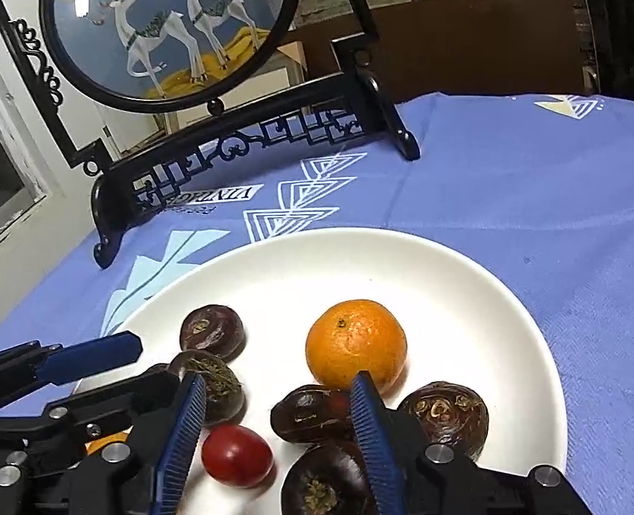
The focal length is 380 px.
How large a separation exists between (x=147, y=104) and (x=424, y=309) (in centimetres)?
37.6

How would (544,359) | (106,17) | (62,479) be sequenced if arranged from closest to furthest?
1. (62,479)
2. (544,359)
3. (106,17)

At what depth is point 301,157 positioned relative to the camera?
0.468 meters

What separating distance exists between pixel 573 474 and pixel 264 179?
42.1 centimetres

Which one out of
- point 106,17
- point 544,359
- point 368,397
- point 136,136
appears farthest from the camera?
point 136,136

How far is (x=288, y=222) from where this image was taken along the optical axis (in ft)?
1.134

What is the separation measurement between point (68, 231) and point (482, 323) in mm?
1388

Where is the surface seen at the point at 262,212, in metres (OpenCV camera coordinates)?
(-0.055, -0.045, 0.380)

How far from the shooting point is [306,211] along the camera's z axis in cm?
35.6

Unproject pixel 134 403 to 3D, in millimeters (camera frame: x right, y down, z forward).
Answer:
(-64, 51, 117)

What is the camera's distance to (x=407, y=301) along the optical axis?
20.6cm

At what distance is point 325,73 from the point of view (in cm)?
109.3

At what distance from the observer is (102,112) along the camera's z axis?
1220 mm

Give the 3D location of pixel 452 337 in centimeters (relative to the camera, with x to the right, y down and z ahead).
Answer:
(6.8, 3.8, 17.8)

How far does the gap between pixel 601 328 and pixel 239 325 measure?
0.210m

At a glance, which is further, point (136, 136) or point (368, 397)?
point (136, 136)

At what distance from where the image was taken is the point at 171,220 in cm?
44.0

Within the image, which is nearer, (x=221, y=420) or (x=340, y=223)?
(x=221, y=420)

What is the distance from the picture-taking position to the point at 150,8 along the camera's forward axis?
0.329m

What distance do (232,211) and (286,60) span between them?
2.915 ft

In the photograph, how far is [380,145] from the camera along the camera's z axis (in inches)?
17.39

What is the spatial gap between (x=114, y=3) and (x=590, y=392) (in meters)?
0.530

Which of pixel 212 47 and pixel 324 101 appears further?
pixel 324 101
